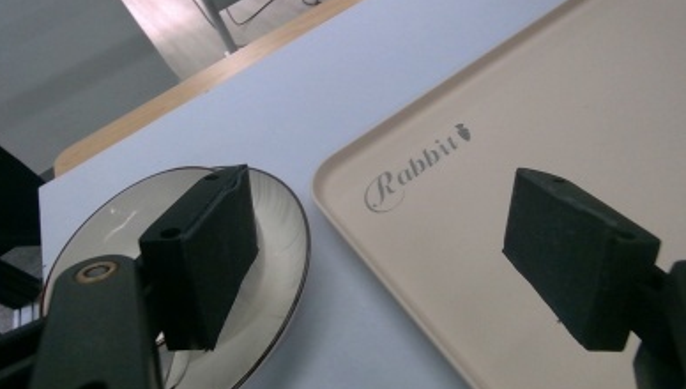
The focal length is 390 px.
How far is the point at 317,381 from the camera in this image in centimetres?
20.8

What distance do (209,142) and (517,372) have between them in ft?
1.062

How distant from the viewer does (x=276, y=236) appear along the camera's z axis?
0.880 feet

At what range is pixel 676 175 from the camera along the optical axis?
22.3 centimetres

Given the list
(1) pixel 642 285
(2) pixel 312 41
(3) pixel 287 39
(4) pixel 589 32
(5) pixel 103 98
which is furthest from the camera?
(5) pixel 103 98

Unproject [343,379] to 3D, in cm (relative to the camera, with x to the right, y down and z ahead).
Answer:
(0.1, 10.0, 20.4)

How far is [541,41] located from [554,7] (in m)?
0.042

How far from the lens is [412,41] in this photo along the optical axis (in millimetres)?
399

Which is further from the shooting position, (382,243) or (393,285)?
(382,243)

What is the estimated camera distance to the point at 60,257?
0.709 feet

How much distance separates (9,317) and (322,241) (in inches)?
58.03

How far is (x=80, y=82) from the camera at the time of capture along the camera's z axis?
1556mm

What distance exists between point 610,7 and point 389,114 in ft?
0.738

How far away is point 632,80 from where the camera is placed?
28.0cm

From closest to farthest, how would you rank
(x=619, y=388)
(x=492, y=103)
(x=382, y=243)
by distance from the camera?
(x=619, y=388), (x=382, y=243), (x=492, y=103)

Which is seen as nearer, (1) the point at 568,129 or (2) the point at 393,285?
(2) the point at 393,285

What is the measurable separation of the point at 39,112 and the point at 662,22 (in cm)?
190.0

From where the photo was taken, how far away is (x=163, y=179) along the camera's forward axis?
241 mm

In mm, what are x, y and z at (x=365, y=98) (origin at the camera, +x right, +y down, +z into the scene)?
(21, -90, 360)

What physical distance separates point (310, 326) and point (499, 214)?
0.137m

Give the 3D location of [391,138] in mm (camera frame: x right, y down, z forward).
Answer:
(39, -45, 308)

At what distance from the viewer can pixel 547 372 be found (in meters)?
0.179

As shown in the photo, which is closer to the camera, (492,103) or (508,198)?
(508,198)
